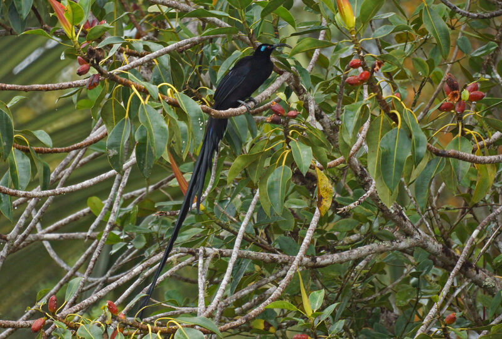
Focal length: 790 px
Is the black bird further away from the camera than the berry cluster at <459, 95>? Yes
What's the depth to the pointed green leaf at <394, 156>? Roughly 1.97 m
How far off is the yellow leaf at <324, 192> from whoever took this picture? Roughly 2.20 m
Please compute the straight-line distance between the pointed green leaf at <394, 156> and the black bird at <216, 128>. Roughly 0.72 m
